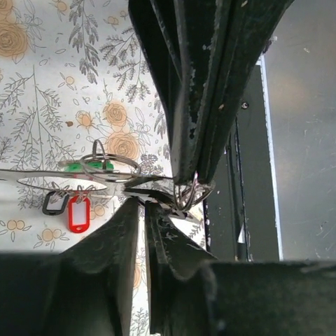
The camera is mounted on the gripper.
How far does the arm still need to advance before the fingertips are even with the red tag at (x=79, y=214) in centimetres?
9.3 cm
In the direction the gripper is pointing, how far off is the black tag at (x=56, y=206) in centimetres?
9.3 cm
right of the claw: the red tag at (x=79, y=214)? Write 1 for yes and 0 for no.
0
